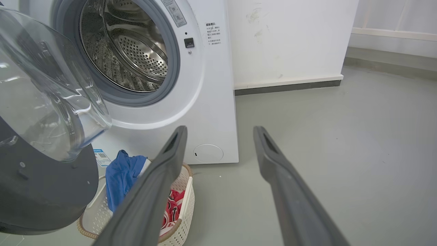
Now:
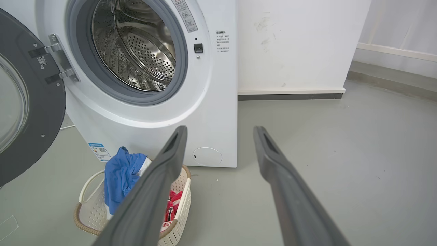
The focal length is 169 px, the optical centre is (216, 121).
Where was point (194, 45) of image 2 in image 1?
[185, 40]
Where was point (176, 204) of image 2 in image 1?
[180, 203]
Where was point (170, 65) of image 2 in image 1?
[164, 65]
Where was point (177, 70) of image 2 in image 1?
[169, 67]
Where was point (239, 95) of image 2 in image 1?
[235, 90]
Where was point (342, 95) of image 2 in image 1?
[340, 81]
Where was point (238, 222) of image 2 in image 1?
[244, 217]
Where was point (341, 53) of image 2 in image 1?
[336, 39]
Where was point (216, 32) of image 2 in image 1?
[206, 25]
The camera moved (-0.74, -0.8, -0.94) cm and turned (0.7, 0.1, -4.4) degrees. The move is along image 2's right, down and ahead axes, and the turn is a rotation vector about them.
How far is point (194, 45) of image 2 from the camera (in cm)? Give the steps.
Same point in image 1: (185, 40)
Lens distortion: small
With the camera's turn undone = (185, 40) rotated by (-0.7, -0.1, 4.4) degrees = (191, 40)
Parallax in y = 40 − 45 = -5 px, too small to triangulate
Estimated depth ≈ 42.7 cm
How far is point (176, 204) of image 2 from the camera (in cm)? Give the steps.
Same point in image 1: (180, 203)
Lens distortion: small
With the camera's turn undone = (180, 203) rotated by (-0.7, -0.1, 4.4) degrees = (173, 203)
Parallax in x = 173 − 176 = -3 px, too small to triangulate
Estimated depth ≈ 53.1 cm
